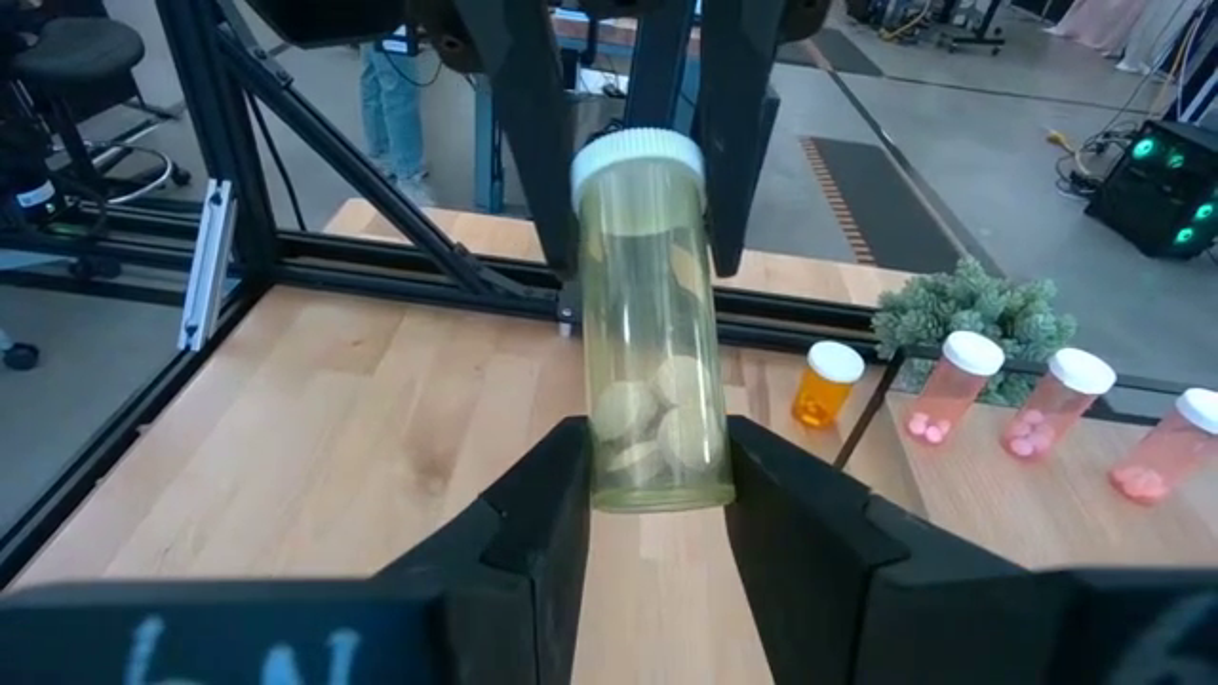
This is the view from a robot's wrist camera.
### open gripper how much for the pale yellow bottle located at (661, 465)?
approx. 2.2 cm

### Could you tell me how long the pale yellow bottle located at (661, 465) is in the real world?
approx. 6.5 cm

